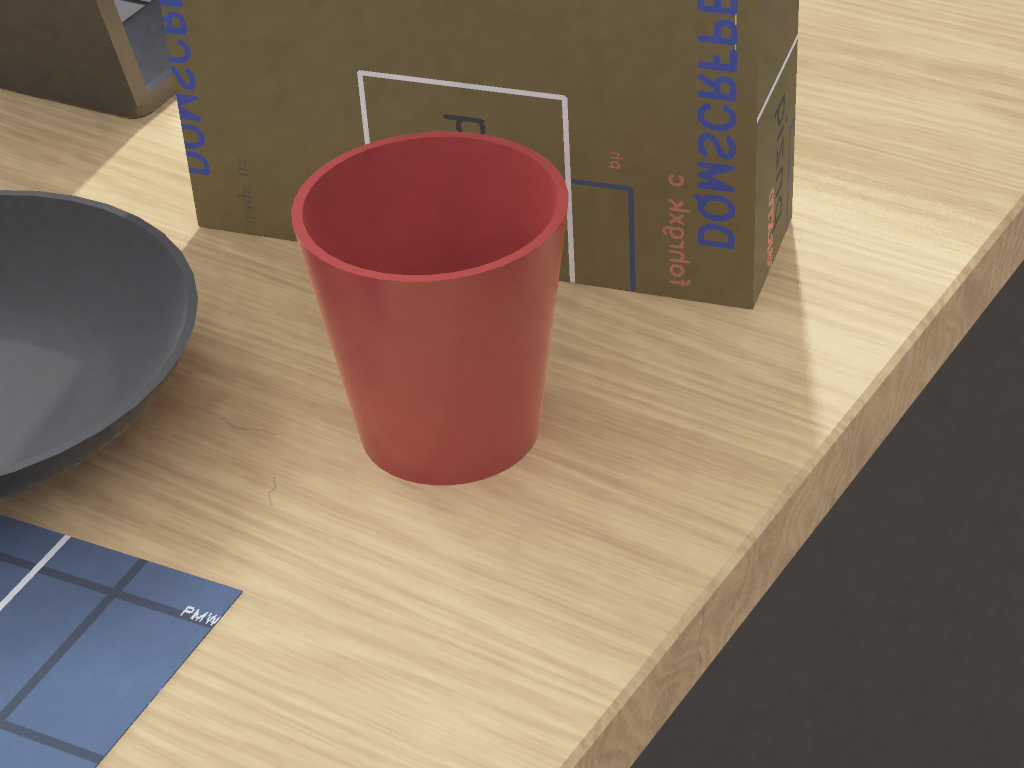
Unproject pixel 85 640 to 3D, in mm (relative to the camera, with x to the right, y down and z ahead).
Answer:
(-114, 69, 567)

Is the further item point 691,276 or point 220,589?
point 691,276

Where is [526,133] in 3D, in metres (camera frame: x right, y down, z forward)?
(0.005, -0.078, 0.660)

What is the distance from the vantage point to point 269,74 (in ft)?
2.227

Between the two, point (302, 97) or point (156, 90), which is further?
point (156, 90)

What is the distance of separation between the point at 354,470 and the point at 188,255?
134 millimetres

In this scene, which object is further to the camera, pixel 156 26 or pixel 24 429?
pixel 156 26

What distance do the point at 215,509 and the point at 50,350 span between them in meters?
0.096

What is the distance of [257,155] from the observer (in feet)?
2.298

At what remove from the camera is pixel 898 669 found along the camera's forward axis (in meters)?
1.254

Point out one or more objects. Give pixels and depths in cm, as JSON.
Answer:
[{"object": "cup", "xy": [444, 335], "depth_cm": 56.9}]

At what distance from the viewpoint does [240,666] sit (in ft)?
1.829

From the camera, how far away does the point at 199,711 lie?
1.788ft

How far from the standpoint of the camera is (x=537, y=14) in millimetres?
633

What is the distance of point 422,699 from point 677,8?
216mm

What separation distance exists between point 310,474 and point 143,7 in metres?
0.292

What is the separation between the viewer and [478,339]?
573 mm

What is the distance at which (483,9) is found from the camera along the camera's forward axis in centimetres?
63.8
